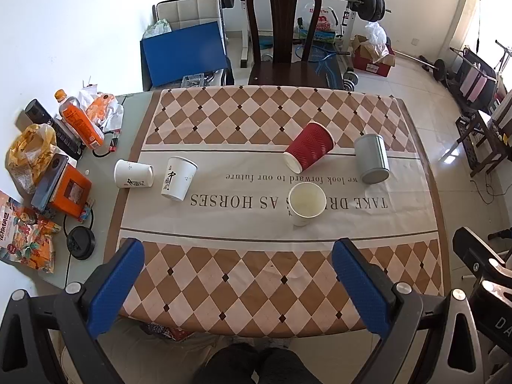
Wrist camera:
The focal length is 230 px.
### one word, left or right: which side of the red ribbed paper cup located at (314,141) is the white paper cup located at (180,173) on in the picture?
Left.

### Is the white paper cup located at (180,173) broader than 1 inch? Yes or no?
Yes.

